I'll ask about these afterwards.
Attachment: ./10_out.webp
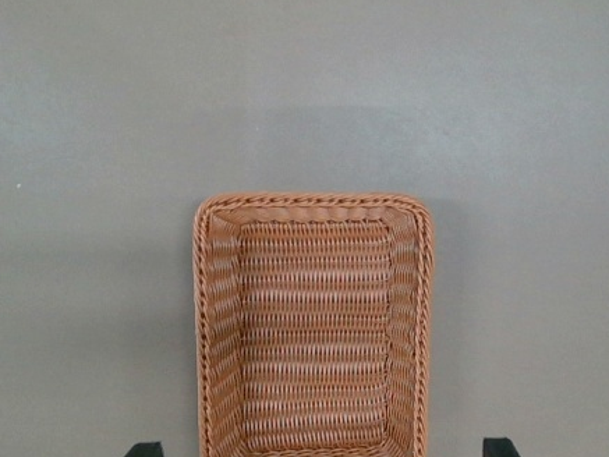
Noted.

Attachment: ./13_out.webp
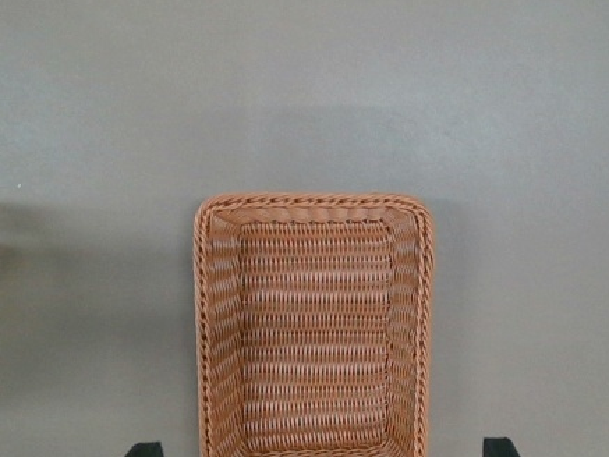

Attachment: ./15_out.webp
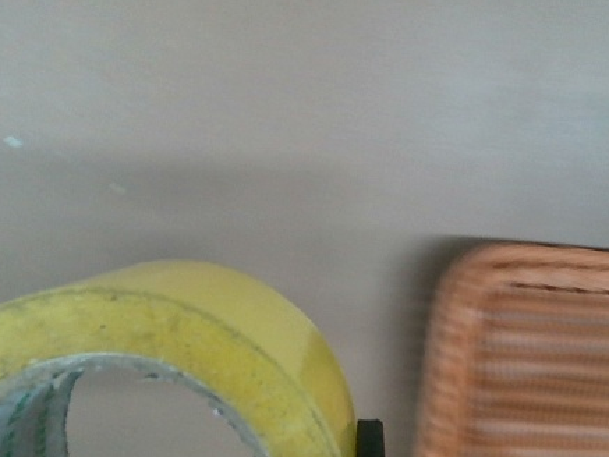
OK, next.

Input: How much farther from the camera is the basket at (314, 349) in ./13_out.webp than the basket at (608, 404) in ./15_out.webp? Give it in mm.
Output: 272
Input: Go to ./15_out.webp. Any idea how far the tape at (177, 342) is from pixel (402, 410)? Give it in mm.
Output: 284
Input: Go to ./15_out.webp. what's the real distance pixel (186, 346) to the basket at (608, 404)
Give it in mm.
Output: 347
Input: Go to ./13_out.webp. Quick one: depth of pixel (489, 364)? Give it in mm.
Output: 612
